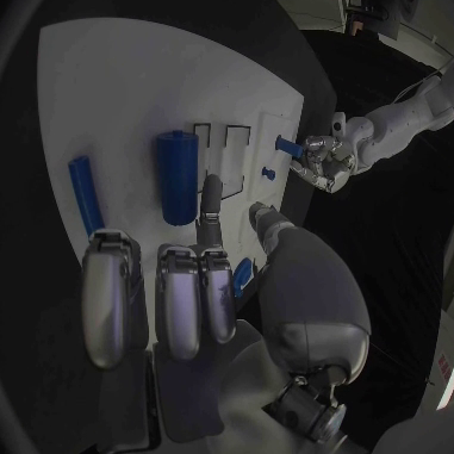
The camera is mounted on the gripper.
Edge to edge, the cylinder spans 3.1 centimetres.
The camera sees the cylinder at a depth of 10.6 centimetres.
